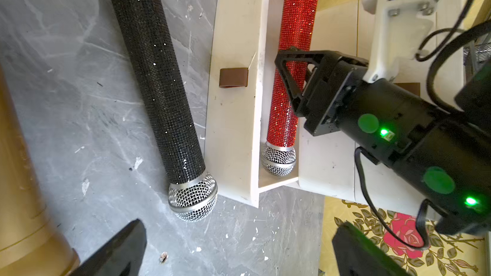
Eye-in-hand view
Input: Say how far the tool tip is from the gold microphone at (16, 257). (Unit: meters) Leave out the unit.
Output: 0.119
